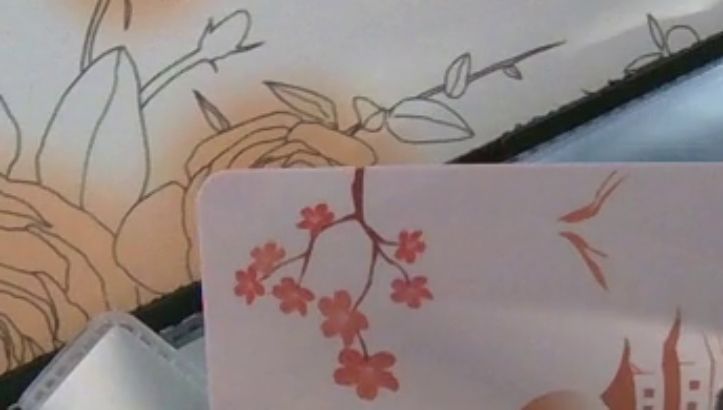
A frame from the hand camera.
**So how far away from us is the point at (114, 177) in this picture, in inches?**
4.6

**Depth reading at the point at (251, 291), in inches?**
3.5

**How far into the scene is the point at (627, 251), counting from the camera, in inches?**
3.3

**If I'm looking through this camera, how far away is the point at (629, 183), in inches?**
3.3

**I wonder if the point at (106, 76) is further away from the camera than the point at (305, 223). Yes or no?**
Yes

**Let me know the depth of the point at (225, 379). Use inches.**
3.5

